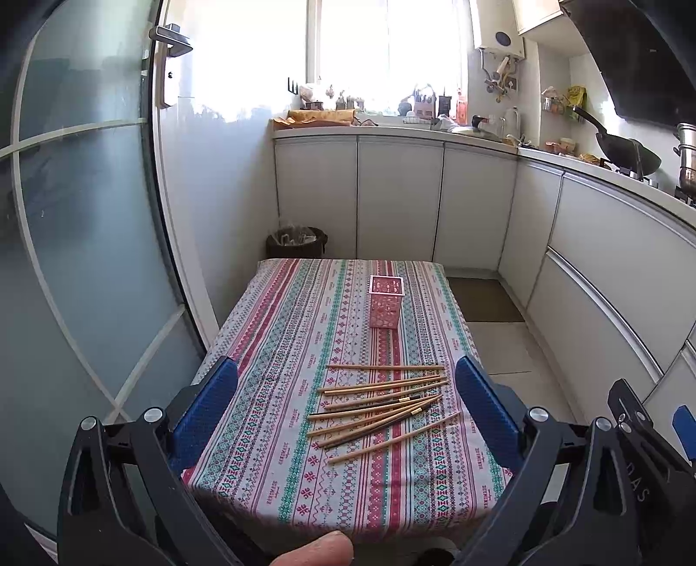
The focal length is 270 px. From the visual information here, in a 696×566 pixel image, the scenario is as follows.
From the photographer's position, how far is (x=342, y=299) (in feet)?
2.360

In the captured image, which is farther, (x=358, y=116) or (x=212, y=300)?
(x=358, y=116)

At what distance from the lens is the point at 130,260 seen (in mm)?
319

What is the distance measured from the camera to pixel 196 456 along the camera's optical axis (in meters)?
0.067

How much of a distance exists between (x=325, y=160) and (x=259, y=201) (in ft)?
1.182

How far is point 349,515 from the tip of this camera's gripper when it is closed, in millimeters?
307

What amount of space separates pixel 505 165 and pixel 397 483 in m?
1.342

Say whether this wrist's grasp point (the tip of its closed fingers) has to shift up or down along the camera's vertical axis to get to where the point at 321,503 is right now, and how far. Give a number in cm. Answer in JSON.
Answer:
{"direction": "down", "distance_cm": 26.8}

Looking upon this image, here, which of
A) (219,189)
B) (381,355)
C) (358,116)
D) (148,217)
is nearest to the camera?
(148,217)

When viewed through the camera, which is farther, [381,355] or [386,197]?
[386,197]

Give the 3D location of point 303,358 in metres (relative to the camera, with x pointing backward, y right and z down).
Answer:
(-0.537, -0.092, 0.151)

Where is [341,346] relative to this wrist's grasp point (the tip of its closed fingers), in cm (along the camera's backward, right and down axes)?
(-44.0, -1.5, 9.7)

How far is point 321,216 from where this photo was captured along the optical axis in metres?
1.294

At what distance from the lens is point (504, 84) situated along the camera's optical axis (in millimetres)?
1173

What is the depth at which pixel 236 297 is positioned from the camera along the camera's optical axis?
90.9 centimetres

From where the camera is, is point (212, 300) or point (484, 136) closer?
point (212, 300)

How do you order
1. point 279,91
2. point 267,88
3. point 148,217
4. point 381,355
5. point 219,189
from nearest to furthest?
point 148,217, point 381,355, point 219,189, point 267,88, point 279,91

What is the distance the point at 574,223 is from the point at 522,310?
0.552 meters

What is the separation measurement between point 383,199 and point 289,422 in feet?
3.517

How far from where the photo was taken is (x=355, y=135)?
1076 millimetres

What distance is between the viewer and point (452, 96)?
4.506ft

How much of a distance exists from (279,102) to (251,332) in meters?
1.169

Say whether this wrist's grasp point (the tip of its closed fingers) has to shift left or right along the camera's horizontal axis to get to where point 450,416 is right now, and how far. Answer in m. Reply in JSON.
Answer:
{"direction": "right", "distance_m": 0.174}

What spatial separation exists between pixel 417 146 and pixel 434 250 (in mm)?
532

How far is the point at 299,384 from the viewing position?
1.570 ft

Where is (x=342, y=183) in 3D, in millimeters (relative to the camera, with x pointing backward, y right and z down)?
(-1201, -27, -478)

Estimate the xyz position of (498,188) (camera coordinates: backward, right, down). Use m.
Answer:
(-1.120, 0.743, -0.478)
